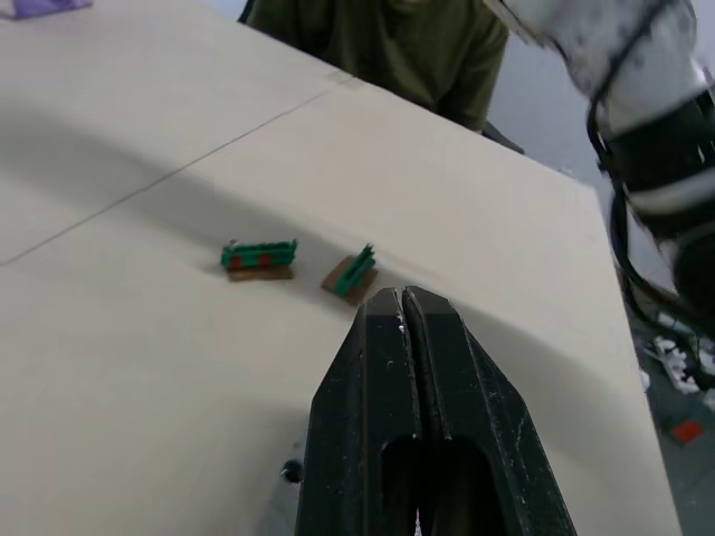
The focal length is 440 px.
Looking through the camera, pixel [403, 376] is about 65 mm away.
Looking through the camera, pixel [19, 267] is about 212 mm away.
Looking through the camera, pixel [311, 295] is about 265 mm away.
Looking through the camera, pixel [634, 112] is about 223 mm away.
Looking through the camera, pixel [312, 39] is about 855 mm away.
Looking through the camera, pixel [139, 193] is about 282 mm away.
